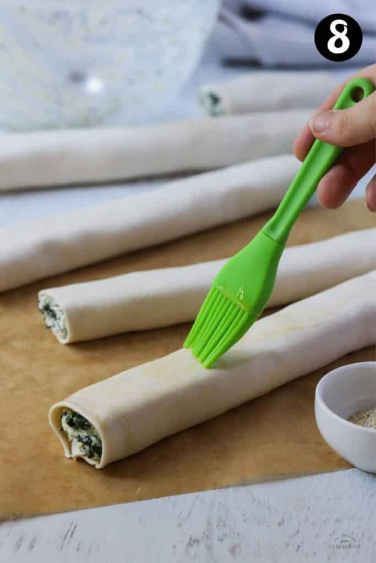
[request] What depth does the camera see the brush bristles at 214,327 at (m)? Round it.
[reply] 0.63
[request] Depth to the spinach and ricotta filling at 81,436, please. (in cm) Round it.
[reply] 61
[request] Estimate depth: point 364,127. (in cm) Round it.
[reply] 57
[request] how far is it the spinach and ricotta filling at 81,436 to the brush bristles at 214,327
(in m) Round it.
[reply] 0.09
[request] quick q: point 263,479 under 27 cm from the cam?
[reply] no
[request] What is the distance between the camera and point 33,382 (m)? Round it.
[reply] 0.66
